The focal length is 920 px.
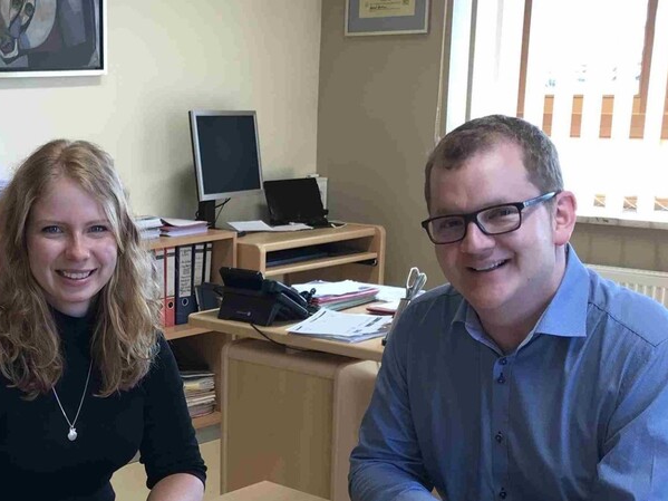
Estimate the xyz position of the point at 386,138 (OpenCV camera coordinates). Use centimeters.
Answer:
(26, -54, 449)

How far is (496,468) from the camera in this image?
1.38m

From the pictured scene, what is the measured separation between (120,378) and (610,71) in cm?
300

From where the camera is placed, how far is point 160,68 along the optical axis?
382cm

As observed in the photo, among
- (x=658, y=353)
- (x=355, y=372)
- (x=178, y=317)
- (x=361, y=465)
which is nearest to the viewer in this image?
(x=658, y=353)

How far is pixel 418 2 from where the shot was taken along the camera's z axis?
170 inches

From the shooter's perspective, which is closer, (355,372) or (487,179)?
(487,179)

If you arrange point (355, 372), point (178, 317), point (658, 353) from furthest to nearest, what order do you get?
point (178, 317) > point (355, 372) > point (658, 353)

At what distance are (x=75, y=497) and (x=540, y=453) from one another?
0.81 m

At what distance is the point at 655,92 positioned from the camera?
389 cm

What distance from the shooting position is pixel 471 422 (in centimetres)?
141

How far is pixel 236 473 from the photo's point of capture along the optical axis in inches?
101

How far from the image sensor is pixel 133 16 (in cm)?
367

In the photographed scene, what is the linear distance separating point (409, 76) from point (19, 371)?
3.16 metres

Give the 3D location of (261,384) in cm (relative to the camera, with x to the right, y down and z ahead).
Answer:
(-20, 36, 248)

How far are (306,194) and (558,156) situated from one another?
3.02 meters

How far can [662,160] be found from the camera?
390 centimetres

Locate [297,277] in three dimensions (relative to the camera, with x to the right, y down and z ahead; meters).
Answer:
(-0.18, 0.13, 4.47)

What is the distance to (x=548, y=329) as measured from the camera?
4.27 ft

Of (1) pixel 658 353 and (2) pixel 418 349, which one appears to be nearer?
(1) pixel 658 353

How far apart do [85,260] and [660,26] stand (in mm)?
3070

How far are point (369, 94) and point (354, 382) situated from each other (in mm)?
2529

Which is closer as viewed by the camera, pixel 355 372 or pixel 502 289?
pixel 502 289
